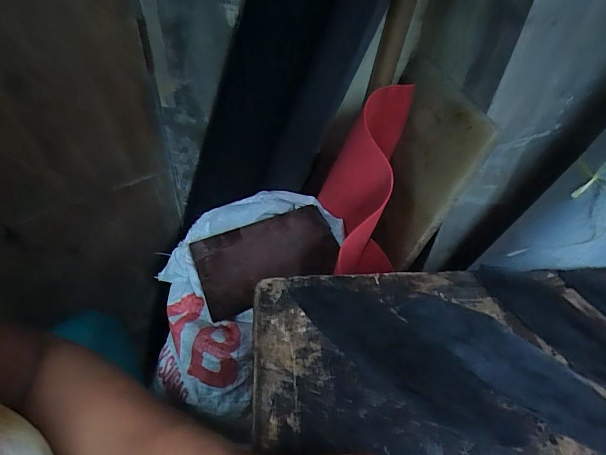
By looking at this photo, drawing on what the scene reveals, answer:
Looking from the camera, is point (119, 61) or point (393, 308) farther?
point (119, 61)

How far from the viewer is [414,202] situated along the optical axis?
62.7cm

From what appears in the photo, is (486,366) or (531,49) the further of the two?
(531,49)

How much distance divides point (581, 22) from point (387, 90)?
0.891 ft

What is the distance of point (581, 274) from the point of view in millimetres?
431

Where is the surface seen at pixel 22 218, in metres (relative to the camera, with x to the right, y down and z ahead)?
(-0.535, -0.017, 0.712)

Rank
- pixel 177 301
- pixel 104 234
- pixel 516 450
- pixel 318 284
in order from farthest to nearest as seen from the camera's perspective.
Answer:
pixel 104 234
pixel 177 301
pixel 318 284
pixel 516 450

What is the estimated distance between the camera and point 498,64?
0.474 meters

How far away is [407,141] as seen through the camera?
717 millimetres

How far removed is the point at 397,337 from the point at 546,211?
0.952 ft

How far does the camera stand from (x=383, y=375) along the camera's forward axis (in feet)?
1.059

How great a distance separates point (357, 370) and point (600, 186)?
1.127ft

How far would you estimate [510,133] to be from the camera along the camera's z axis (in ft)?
1.741

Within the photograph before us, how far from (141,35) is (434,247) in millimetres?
655

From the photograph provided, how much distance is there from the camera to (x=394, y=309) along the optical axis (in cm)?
37.4

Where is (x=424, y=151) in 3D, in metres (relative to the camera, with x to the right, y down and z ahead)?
(0.204, -0.127, 0.627)

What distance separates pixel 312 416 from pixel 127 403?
0.137 meters

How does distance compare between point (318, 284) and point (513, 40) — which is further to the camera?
point (513, 40)

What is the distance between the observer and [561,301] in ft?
1.308

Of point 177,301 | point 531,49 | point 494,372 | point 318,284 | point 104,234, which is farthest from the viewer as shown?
point 104,234

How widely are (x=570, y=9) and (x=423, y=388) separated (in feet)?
1.443

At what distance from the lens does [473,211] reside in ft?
2.062

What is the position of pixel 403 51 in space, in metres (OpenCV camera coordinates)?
(0.197, -0.345, 0.732)
